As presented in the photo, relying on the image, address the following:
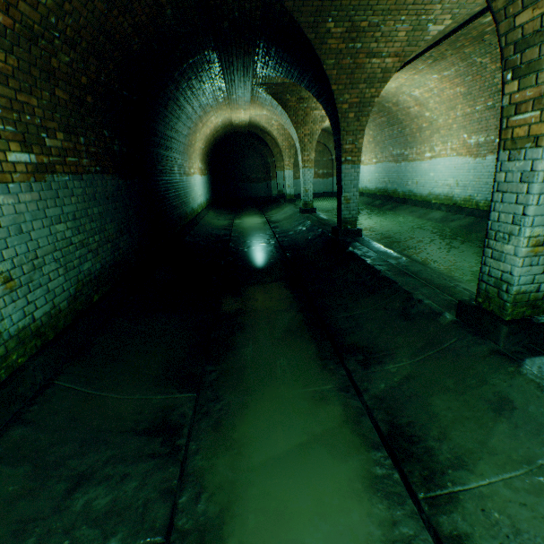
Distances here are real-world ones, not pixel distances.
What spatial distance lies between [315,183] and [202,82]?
14912 mm

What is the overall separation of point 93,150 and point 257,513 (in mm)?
4801

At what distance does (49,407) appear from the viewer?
2525 millimetres

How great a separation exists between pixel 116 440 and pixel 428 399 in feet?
9.09

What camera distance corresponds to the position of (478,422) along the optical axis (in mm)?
2282

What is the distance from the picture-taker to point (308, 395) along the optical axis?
2989 mm

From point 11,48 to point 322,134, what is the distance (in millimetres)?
20166

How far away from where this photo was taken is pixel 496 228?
2783 millimetres

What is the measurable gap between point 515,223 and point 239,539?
3.34m

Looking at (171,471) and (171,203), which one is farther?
(171,203)

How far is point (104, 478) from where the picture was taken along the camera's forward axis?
2134 millimetres

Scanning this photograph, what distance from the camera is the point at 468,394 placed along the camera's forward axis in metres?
2.51

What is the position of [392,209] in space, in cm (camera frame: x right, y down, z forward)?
(569, -296, 1344)

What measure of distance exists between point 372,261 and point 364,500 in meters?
4.20

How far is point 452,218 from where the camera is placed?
9.82 m

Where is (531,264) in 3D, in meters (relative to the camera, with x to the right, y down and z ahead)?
(2.40, -0.07, 2.60)

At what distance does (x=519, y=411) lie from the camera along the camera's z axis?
2209 mm

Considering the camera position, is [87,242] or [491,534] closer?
[491,534]

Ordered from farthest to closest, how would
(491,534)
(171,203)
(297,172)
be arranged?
1. (297,172)
2. (171,203)
3. (491,534)

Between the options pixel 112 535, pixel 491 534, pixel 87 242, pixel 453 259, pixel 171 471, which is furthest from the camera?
pixel 453 259

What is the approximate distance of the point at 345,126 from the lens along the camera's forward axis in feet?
21.7

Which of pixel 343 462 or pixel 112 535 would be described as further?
pixel 343 462

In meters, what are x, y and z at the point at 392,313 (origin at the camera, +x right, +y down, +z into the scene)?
(1.68, 0.57, 3.95)
